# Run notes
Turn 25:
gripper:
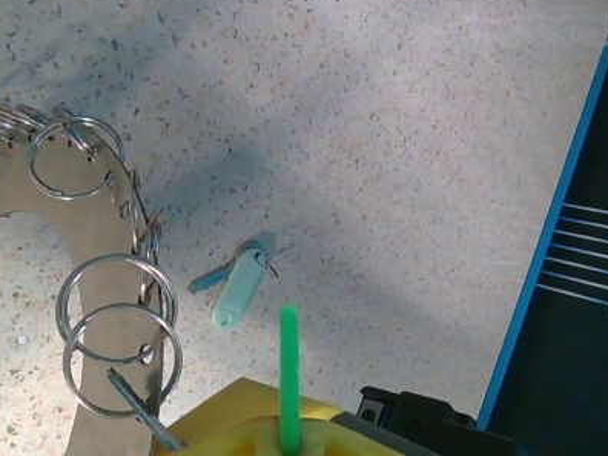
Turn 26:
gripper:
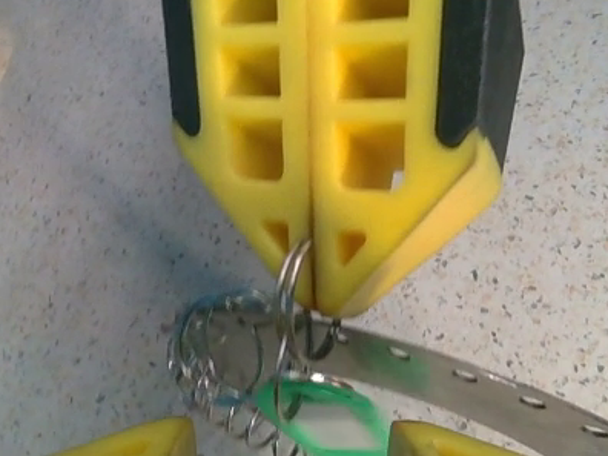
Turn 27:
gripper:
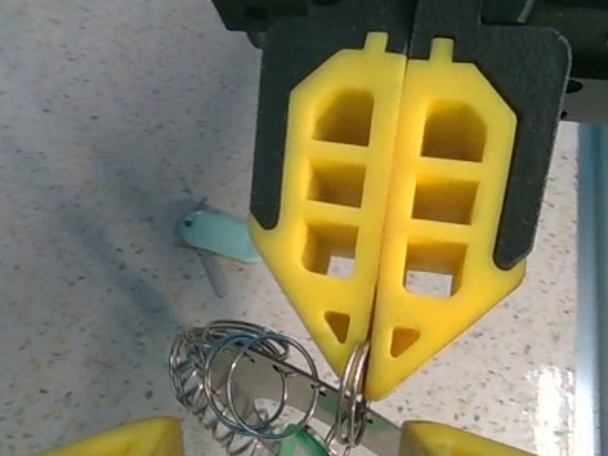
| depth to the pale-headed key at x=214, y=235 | 31.5 cm. |
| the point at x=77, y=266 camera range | 30.4 cm. |
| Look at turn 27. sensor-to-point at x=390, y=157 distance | 10.4 cm. |
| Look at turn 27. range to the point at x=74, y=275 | 30.1 cm. |
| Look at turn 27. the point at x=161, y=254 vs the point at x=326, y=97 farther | The point at x=161, y=254. |
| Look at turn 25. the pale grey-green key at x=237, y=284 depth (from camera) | 32.6 cm. |
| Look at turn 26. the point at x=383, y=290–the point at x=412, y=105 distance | 3.3 cm. |
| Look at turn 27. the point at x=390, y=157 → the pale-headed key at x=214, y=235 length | 22.0 cm. |
